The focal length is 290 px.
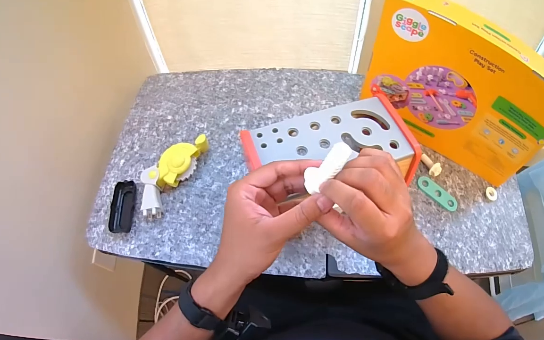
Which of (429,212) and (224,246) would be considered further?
(429,212)

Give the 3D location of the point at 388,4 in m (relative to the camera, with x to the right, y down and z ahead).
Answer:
(0.183, -0.272, 0.386)

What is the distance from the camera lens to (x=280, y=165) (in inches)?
10.66

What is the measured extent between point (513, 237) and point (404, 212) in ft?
1.57

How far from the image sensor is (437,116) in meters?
0.49

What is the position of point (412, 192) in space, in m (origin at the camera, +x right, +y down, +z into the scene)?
(0.277, 0.042, 0.523)

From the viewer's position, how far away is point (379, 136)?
40.6 cm

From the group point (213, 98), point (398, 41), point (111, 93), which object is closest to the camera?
point (398, 41)

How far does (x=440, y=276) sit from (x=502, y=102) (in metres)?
0.34

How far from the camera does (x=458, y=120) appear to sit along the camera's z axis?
0.47 meters

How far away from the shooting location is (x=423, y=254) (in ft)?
0.89

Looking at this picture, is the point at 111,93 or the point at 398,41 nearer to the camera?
the point at 398,41

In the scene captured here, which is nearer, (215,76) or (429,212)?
(429,212)

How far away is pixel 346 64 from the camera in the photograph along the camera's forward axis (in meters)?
1.10

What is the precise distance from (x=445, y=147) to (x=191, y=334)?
1.943 feet

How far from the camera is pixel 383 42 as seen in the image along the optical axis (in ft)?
1.50

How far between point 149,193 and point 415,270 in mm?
452

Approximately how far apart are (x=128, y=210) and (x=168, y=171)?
0.378 feet

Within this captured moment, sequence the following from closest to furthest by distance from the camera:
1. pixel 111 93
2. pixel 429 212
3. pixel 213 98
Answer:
pixel 429 212 < pixel 213 98 < pixel 111 93

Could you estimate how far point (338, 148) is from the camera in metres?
0.24

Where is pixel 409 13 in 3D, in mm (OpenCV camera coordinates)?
(214, -256, 377)

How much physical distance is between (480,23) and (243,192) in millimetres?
449

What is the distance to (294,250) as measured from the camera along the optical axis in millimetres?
480
